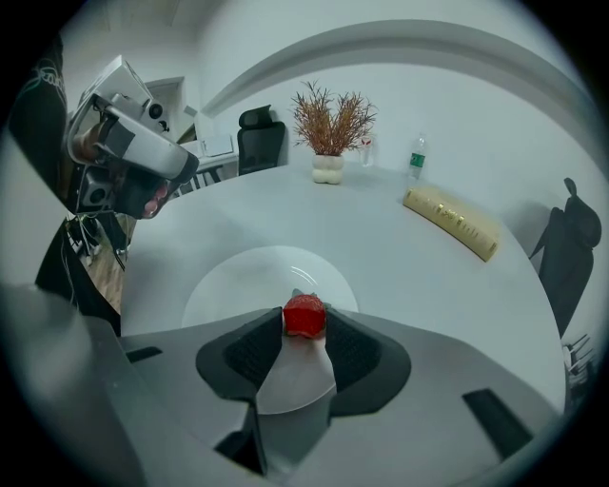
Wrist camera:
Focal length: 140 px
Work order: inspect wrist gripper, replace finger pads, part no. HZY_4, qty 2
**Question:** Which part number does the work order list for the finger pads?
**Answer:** The work order lists part number HZY_4.

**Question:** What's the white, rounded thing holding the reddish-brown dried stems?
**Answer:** It's a vase.

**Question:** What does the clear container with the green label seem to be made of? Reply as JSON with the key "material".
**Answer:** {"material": "plastic"}

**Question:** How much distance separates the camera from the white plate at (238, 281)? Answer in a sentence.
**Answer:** The distance from the camera to the white plate at (238, 281) comes out to 13.6 centimeters.

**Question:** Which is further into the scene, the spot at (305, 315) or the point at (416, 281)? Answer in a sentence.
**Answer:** Between the spot at (305, 315) and the point at (416, 281), the one lying at greater depth is the point at (416, 281).

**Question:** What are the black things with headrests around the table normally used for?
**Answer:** sitting on

